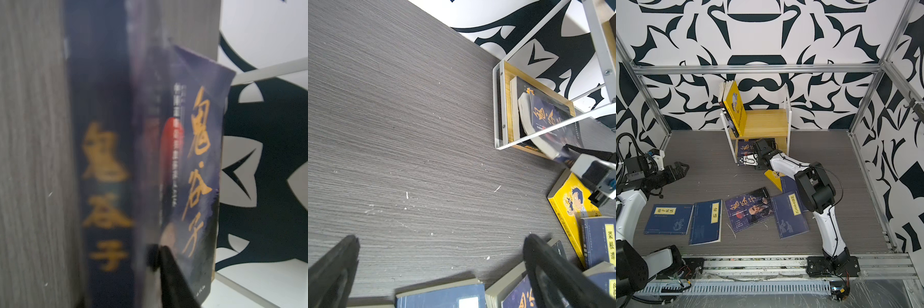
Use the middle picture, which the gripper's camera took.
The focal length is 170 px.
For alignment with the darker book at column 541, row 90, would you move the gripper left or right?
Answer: right
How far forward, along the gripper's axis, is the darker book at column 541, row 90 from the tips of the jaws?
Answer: roughly 0.370 metres
